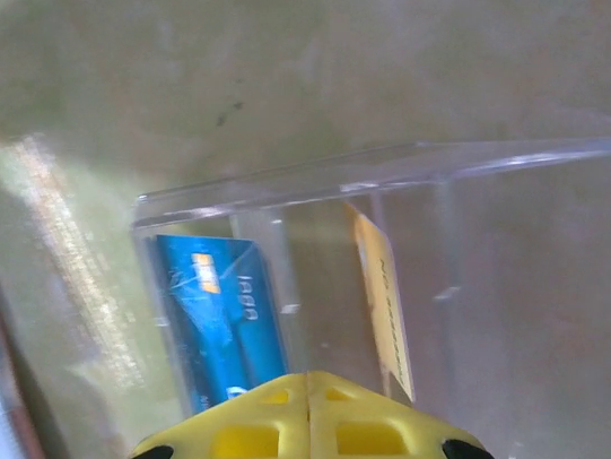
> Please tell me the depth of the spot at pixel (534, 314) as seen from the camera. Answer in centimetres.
That's 14.8 cm.
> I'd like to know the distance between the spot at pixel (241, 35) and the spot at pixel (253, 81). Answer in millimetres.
14 mm or so.
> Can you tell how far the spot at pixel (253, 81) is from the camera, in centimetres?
The depth is 13.4 cm.
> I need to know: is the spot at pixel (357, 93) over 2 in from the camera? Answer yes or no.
yes
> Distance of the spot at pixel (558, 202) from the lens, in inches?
About 5.5 in.
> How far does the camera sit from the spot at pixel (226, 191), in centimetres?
It's roughly 13.9 cm from the lens.
